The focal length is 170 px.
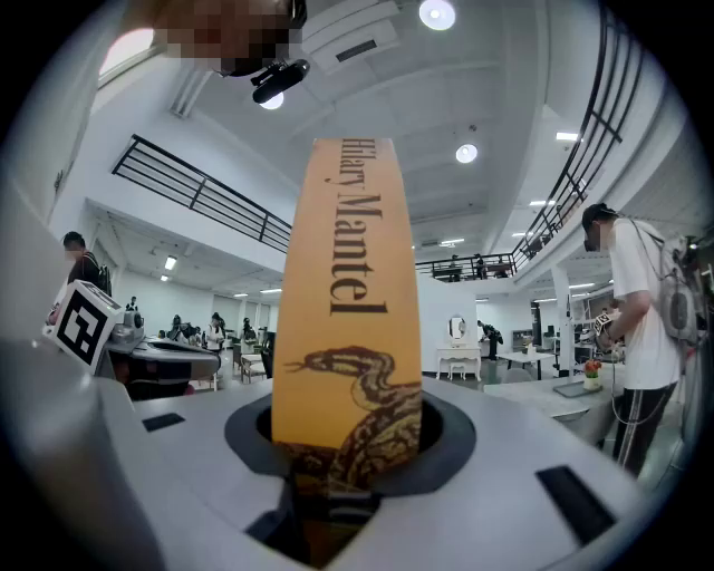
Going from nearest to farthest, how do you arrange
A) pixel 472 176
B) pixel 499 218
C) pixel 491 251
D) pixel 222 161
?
pixel 222 161 → pixel 472 176 → pixel 499 218 → pixel 491 251

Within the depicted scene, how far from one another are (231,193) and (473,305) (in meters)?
6.07

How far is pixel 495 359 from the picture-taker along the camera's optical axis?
4.65m

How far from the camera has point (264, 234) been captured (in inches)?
135.35

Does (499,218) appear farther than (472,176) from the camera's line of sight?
Yes

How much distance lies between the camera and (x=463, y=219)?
6097mm

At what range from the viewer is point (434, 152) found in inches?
146.92

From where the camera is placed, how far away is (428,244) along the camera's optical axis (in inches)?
316.03

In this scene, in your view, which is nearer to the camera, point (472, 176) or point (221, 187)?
point (221, 187)

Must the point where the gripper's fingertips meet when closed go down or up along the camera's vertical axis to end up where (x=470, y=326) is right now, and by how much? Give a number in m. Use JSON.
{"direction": "down", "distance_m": 0.860}

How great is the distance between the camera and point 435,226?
271.60 inches

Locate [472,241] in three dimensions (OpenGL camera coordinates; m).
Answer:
(6.004, 2.424, -7.358)

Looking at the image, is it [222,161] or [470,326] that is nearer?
[222,161]

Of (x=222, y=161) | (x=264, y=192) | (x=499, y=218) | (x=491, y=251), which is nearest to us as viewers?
(x=222, y=161)

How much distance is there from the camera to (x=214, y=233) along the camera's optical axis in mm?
2349

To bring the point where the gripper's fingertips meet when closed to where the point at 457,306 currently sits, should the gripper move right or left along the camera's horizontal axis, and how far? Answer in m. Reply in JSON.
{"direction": "right", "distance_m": 2.667}

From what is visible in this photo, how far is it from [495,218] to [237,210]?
8.31 metres

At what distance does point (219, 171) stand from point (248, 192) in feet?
2.59

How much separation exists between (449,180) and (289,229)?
17.169ft

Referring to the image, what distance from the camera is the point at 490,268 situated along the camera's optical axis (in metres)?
4.99

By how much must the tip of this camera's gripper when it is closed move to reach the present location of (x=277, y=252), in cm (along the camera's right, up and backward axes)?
(-170.7, 87.7, -345.1)

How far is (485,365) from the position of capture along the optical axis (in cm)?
419.7

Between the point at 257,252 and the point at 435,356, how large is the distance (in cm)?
473.0

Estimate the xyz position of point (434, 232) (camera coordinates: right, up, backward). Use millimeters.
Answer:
(3783, 2663, -7257)

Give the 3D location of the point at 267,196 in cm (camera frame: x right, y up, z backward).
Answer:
(-211.8, 226.9, -357.5)

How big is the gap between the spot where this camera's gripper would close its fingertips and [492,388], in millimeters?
1606

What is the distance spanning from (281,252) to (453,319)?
451.3cm
